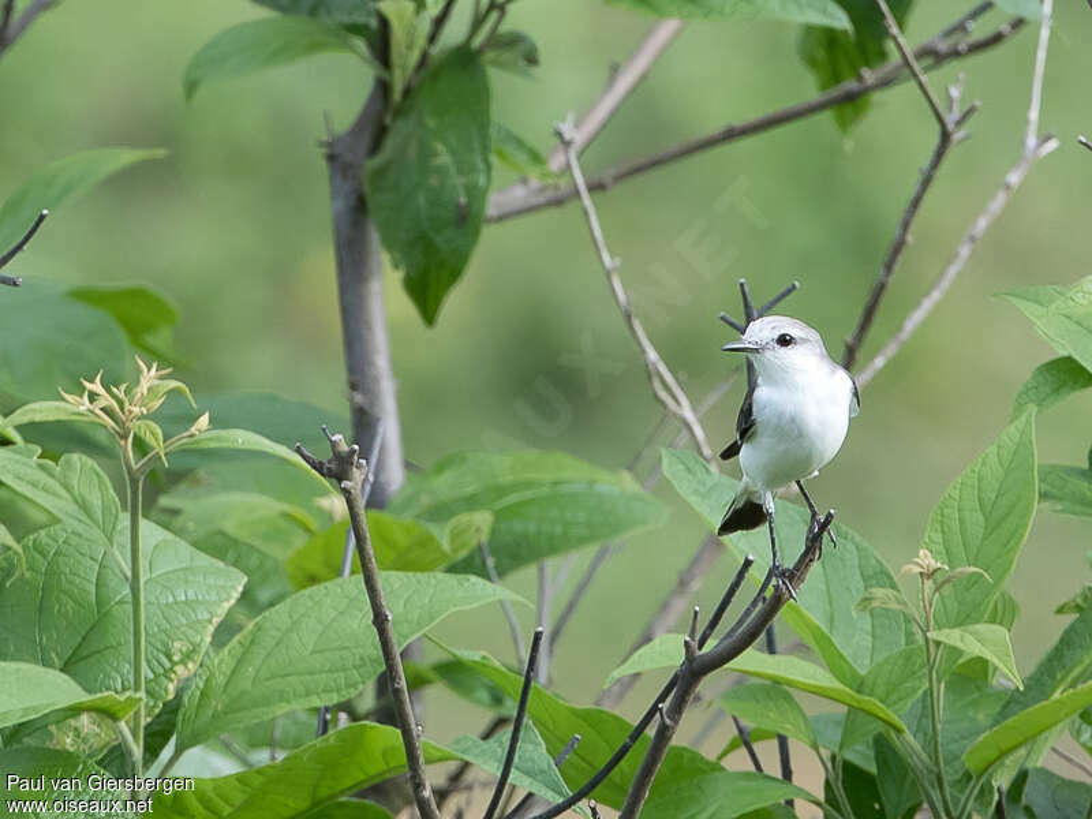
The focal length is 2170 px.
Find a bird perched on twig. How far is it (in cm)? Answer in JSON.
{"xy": [785, 419], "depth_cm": 76.9}
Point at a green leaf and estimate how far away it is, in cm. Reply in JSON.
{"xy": [317, 649], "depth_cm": 88.0}
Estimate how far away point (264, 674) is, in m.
0.88
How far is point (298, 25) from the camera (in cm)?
122.0
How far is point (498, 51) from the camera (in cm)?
123.0
